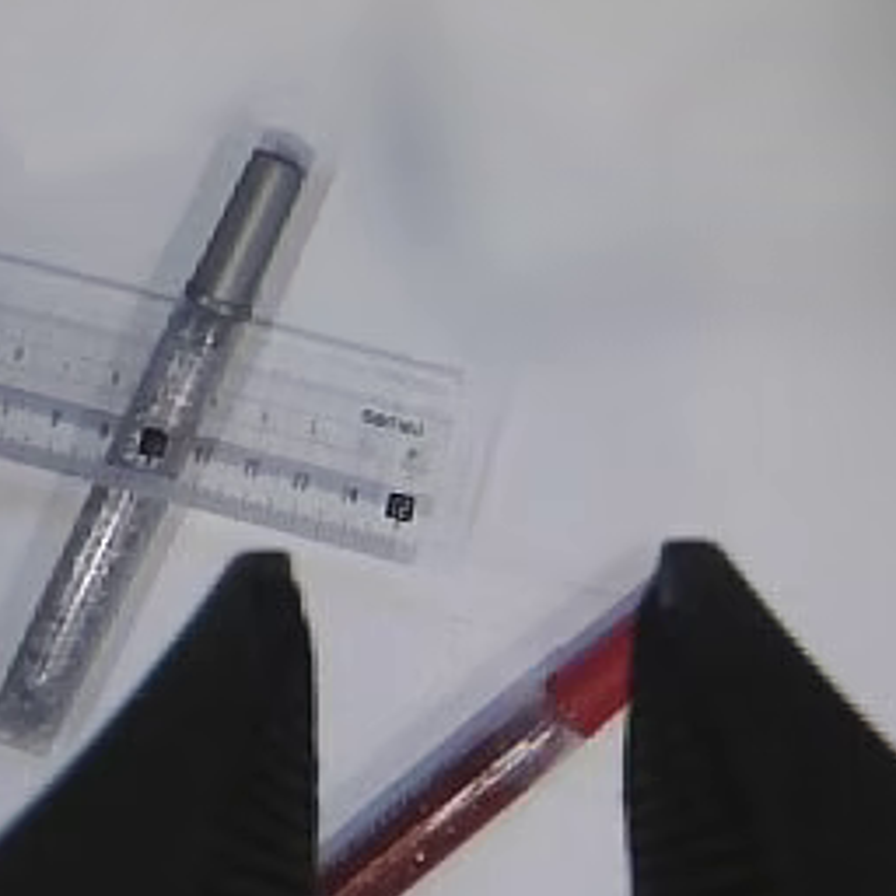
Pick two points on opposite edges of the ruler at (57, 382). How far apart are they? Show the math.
Actual size ≈ 3.9 cm
Opposite edges: (37, 462), (85, 276)
Apparent size = √((85 - 37)² + (462 - 276)²) = 192 px
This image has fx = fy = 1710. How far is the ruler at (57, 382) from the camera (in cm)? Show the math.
Depth = focal length × actual size / apparent size = 1710 × 3.9 / 192 = 34.7 cm
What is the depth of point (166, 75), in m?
0.349
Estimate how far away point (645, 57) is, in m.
0.337
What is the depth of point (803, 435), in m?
0.335
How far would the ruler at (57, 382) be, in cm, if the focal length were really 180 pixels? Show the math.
Depth = focal length × actual size / apparent size = 180 × 3.9 / 192 = 3.7 cm
